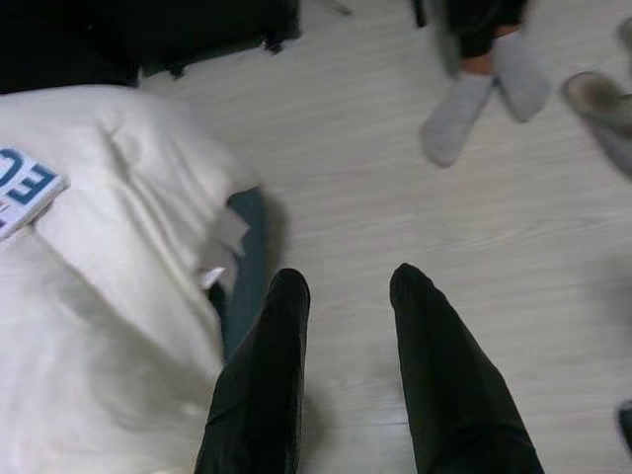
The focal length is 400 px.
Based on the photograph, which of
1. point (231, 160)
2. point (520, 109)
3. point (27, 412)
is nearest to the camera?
point (27, 412)

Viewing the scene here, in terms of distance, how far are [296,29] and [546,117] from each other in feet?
2.281

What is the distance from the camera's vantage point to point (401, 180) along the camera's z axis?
2.779 ft

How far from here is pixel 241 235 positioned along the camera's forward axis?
61.8cm

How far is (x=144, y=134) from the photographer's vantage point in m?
0.518

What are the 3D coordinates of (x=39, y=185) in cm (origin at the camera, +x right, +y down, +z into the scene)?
(-30.6, -5.5, 43.5)

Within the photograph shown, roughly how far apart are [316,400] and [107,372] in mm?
463

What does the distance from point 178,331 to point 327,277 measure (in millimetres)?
444

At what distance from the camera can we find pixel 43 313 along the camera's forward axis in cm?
34.4

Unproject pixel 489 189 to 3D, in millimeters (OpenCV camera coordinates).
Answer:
(343, -93, 797)

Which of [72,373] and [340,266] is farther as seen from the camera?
[340,266]

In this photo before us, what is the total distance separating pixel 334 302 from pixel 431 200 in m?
0.286

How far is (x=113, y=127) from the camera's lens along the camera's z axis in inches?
19.88

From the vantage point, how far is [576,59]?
0.825 m

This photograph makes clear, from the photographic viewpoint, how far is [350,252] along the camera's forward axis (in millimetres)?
819

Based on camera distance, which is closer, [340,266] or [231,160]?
[231,160]

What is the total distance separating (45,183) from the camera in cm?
43.6

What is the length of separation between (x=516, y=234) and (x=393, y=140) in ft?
1.063

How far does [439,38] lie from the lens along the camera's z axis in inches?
36.97

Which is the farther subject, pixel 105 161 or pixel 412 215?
pixel 412 215

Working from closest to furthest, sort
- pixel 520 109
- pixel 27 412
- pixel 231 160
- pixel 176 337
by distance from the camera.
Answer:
pixel 27 412
pixel 176 337
pixel 231 160
pixel 520 109

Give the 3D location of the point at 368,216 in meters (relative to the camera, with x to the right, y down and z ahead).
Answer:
(0.105, -0.039, 0.837)

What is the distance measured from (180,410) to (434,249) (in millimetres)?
575
